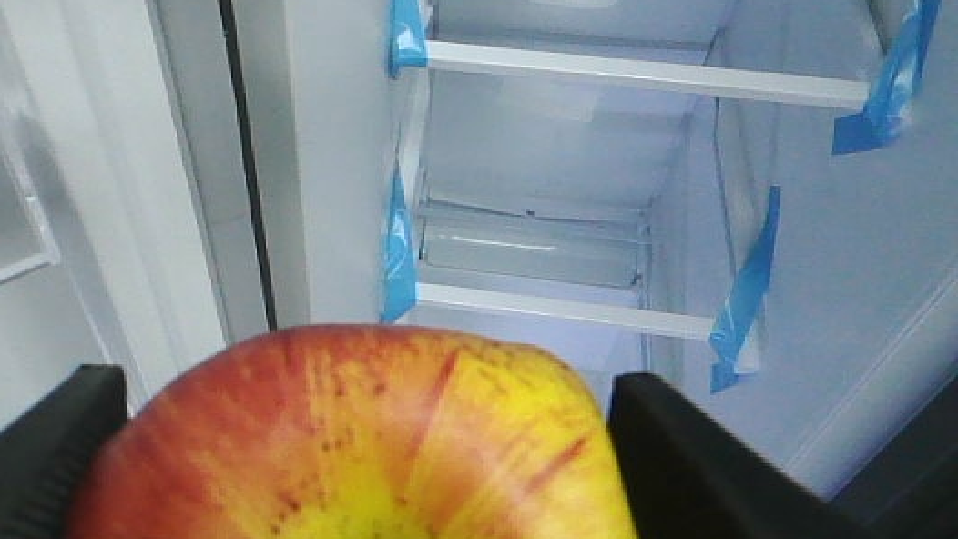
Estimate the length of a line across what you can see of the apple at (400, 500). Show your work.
Actual size ≈ 5.8 cm
Endpoints: (81, 500), (625, 500)
Size in the image = 625 - 81 = 544 px
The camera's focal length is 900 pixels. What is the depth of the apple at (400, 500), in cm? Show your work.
Depth = focal length * actual size / size in the image = 900 * 5.8 / 544 = 9.6 cm
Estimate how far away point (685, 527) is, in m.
0.089
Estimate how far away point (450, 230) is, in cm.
117.1
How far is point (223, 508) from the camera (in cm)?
8.9
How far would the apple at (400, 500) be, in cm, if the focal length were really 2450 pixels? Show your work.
Depth = focal length * actual size / size in the image = 2450 * 5.8 / 544 = 26.1 cm
